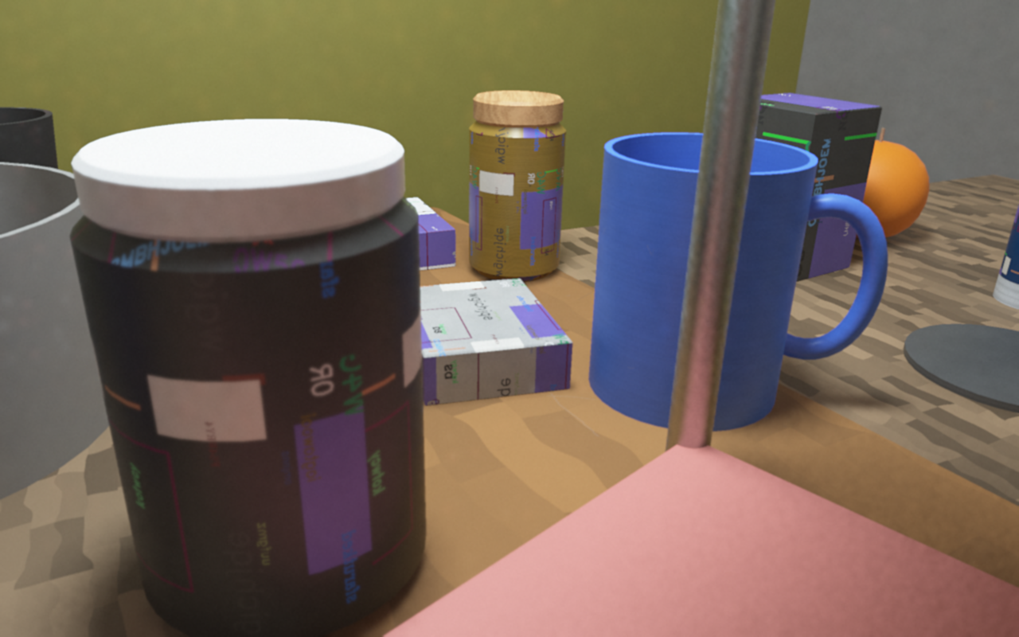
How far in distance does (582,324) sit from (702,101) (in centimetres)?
67.3

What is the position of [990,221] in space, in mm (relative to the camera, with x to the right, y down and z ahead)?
(413, -83, 667)

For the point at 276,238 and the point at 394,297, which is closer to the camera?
the point at 276,238

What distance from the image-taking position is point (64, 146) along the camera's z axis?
70.9 centimetres

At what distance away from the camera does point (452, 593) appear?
0.733 feet

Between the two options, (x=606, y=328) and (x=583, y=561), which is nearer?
(x=583, y=561)

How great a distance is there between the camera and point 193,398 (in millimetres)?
186

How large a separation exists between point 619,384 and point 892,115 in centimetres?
311.5

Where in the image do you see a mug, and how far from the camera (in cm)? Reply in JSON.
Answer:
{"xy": [762, 284], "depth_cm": 31.6}

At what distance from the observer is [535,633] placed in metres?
0.211

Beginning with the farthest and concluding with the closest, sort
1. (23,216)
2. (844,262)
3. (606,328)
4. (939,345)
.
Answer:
(844,262) > (939,345) > (23,216) > (606,328)

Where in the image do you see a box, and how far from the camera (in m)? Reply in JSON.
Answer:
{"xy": [489, 343], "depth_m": 0.356}

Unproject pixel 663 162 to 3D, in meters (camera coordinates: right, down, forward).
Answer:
(0.075, -0.075, 0.377)

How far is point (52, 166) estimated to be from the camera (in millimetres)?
411

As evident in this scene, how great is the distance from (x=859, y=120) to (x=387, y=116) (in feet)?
1.635

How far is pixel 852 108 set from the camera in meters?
0.490

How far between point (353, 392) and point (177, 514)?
0.056 meters

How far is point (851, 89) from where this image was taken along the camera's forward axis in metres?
3.026

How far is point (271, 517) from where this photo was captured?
20.1 cm
